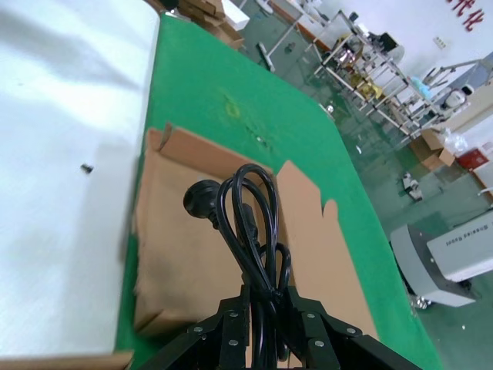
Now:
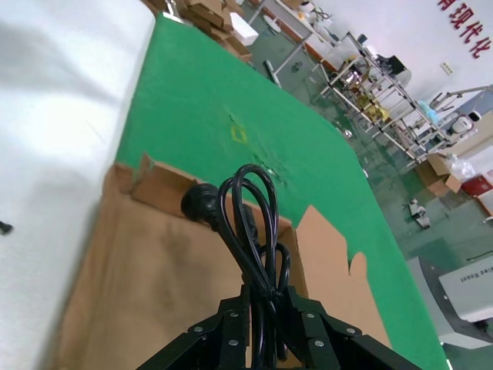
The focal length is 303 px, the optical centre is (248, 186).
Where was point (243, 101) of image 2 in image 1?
[235, 84]
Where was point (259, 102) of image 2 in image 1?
[249, 84]
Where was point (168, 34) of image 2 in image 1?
[171, 31]
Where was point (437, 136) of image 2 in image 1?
[431, 112]
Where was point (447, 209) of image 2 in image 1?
[442, 183]
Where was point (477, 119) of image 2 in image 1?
[469, 92]
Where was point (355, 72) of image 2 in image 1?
[348, 50]
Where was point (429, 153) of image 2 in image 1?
[423, 129]
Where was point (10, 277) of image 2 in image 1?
[96, 197]
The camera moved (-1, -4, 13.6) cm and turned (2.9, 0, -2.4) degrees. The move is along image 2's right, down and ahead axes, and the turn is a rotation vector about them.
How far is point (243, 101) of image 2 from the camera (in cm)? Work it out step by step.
In image 1: (235, 84)
Lens distortion: small
Without the rotation = (235, 84) rotated by (-2.9, 0, 2.4) degrees = (239, 100)
Shift in x = 239 - 243 = -4 px, too small to triangulate
Depth: about 58.9 cm
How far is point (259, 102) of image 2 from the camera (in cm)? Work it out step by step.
In image 1: (249, 84)
Lens distortion: small
Without the rotation = (249, 84) rotated by (-2.9, 0, 2.4) degrees = (253, 101)
Shift in x = 253 - 259 = -6 px, too small to triangulate
Depth: about 63.3 cm
